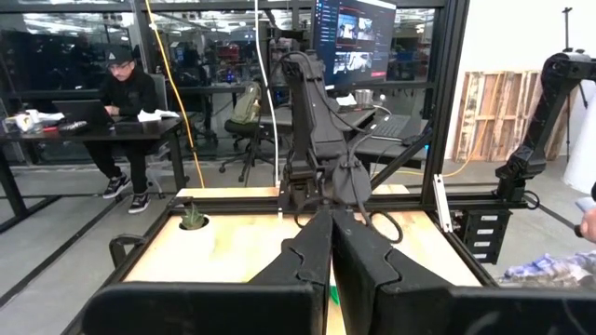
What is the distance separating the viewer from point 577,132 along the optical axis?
2.990 m

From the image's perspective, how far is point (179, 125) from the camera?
2.186 m

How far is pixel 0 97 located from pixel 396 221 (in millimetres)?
3967

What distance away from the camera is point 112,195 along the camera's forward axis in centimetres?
265.0

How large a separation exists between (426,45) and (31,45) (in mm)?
4236

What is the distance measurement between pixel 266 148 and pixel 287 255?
3357 millimetres

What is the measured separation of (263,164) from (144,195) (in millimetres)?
1266

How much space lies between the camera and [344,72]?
49.31 inches

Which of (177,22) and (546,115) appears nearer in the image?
(546,115)

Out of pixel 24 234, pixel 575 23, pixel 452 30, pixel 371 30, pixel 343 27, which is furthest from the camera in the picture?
pixel 575 23

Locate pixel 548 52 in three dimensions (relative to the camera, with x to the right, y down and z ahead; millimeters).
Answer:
(2458, -1169, 2952)

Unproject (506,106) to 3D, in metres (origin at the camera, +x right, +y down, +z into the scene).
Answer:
(2.173, -0.678, 3.158)

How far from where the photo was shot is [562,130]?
3238mm

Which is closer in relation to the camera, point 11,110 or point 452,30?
point 452,30

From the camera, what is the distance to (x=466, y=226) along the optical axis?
0.854 m

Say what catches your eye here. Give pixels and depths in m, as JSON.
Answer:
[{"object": "desk", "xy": [140, 129], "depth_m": 1.956}]

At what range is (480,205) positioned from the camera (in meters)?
0.841

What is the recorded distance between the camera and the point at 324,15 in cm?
106.9
